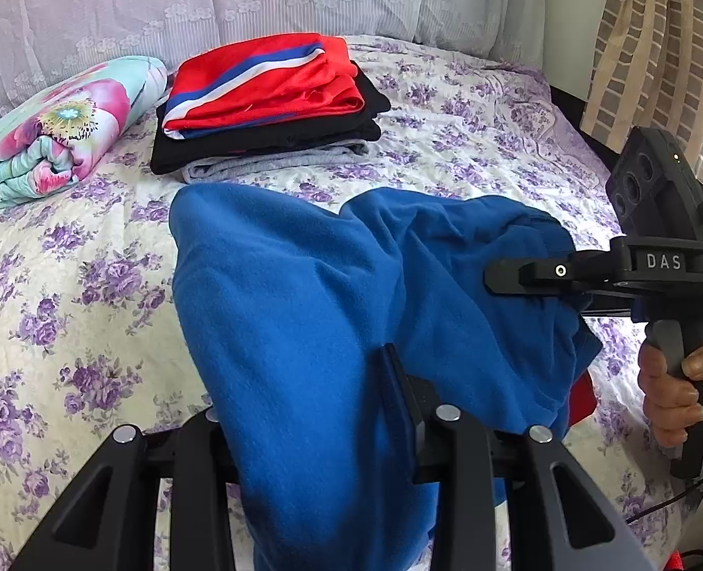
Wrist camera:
> Depth estimate for the point at 547,301, please. (in centimetres)
14.0cm.
> Which object has the greater depth, the point at 256,134 or the point at 298,239?
The point at 256,134.
> Work out how far the point at 513,386 is from the camera's viewpoint. (in centimetres)
12.7cm.
> Give me the depth of the point at 107,337. (in centimetres)
16.4cm.
> Say the depth of the point at 155,251. (in centimetres)
22.5cm.
